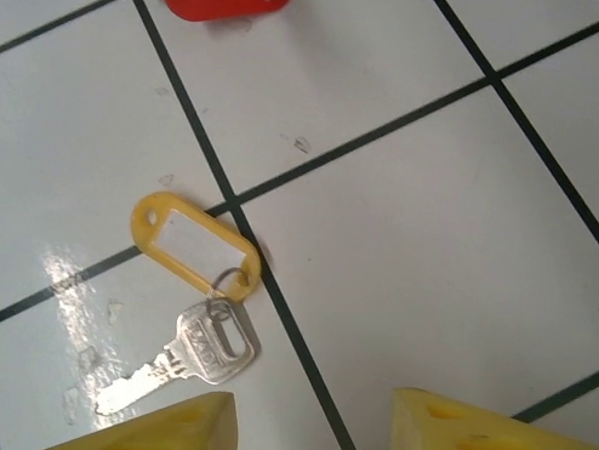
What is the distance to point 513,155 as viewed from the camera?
0.521 ft

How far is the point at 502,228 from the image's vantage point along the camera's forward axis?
15.3 cm

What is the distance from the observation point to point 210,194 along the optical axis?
16.4 centimetres

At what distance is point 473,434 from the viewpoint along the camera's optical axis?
70mm

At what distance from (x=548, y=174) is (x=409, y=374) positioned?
80 mm

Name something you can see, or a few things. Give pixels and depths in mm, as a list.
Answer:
- yellow tag [194,245]: 159 mm
- silver key [192,359]: 149 mm

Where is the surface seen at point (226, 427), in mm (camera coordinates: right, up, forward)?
(-13, -36, 85)

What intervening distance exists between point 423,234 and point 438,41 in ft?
0.236

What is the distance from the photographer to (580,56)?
0.167 meters

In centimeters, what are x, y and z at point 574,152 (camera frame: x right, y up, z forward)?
(9.1, 2.4, 15.7)

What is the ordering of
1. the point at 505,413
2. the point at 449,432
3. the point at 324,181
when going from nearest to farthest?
the point at 449,432, the point at 505,413, the point at 324,181

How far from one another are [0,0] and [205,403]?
0.194 metres

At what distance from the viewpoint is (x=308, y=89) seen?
0.563ft

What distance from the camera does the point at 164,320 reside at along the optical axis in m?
0.153

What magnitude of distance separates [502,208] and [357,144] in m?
0.052

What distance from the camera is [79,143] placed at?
17.3 cm

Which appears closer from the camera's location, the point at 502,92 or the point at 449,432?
the point at 449,432

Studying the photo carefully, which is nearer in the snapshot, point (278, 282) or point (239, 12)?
point (278, 282)
